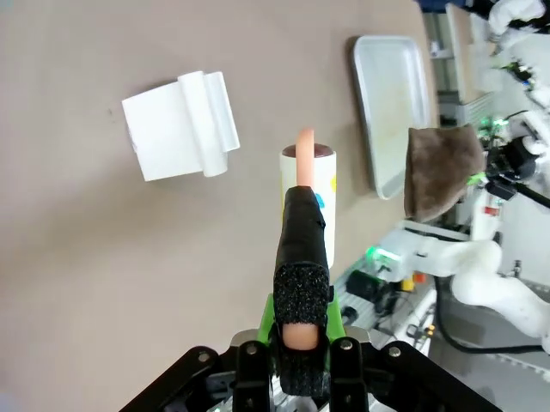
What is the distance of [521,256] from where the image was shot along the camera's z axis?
313.4 centimetres

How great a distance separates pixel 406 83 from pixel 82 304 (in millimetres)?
834

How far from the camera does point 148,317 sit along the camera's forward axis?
0.388 m

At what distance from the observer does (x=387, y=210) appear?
2.446 feet

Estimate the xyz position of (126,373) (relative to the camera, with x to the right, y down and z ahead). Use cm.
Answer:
(-22.3, 21.8, 37.5)

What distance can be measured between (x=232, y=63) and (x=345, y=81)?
25.7cm

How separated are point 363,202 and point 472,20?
2042 millimetres

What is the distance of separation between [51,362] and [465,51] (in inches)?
89.80

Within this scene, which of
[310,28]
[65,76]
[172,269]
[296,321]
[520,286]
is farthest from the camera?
[520,286]

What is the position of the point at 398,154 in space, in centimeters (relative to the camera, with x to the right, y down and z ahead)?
(29.5, -17.3, 73.2)

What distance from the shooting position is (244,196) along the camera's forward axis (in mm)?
455

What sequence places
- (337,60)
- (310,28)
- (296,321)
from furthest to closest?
(337,60)
(310,28)
(296,321)

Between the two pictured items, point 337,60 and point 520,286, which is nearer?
point 337,60

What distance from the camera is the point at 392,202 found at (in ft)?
2.484

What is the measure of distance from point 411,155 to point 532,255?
394.7 cm

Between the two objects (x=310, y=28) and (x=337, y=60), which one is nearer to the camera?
(x=310, y=28)

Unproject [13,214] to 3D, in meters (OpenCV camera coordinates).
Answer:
(-0.292, -0.010, 0.249)

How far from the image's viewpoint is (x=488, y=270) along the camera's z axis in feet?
2.432

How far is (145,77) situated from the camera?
1.049ft

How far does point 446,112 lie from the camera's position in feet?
6.967

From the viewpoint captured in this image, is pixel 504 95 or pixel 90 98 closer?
pixel 90 98

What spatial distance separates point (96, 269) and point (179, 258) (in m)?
0.114

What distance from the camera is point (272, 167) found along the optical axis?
18.88 inches
